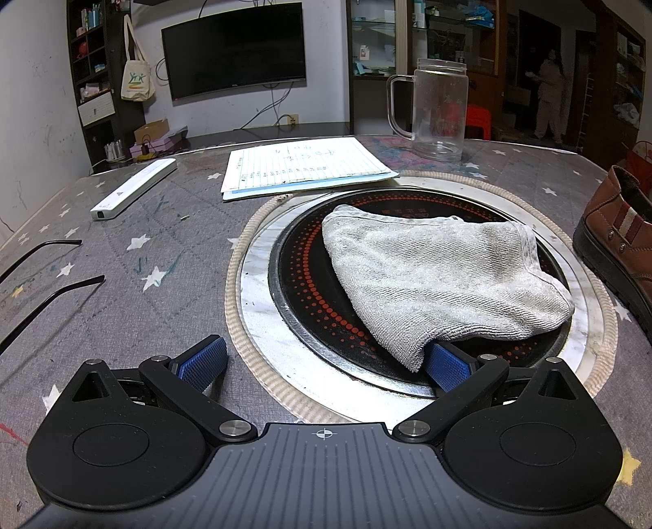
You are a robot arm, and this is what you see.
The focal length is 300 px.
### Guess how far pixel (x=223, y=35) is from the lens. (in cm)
about 153.4 cm

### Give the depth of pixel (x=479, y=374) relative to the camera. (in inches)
about 3.1 in

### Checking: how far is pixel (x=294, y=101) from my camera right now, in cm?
about 195.3 cm

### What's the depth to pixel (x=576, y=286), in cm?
about 17.7 cm

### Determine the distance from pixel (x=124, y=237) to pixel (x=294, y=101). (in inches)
about 81.5 in

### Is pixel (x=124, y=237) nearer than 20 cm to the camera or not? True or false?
false

